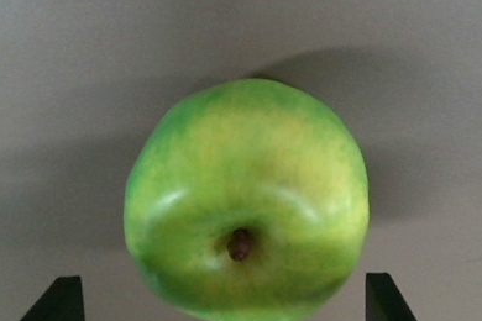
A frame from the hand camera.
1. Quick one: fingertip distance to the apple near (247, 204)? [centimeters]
4.4 cm
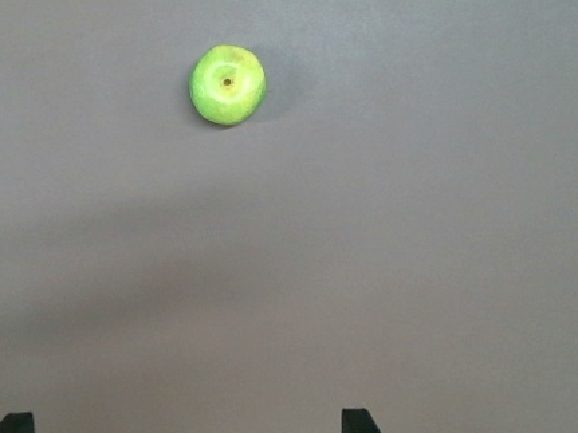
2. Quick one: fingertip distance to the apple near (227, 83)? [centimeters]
42.2 cm
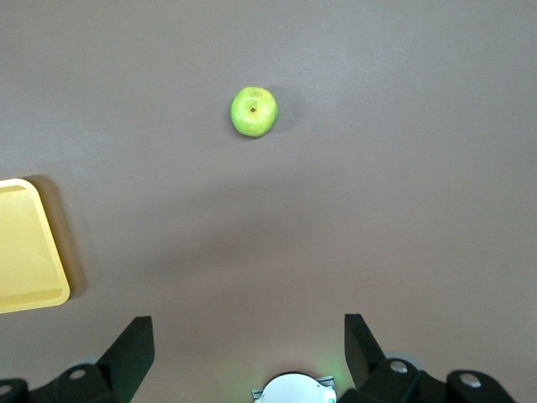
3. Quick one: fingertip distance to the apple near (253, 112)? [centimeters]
42.0 cm
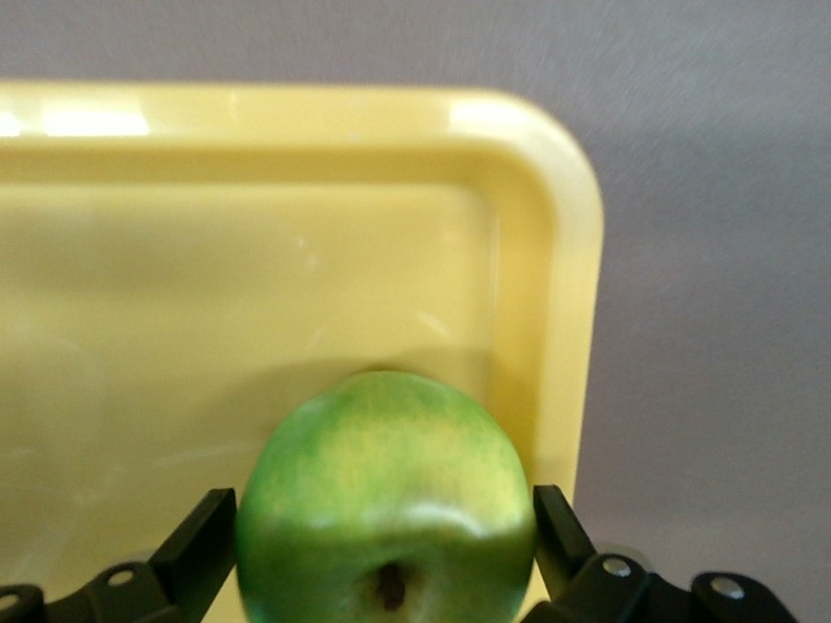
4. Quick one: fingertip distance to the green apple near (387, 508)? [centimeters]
5.6 cm
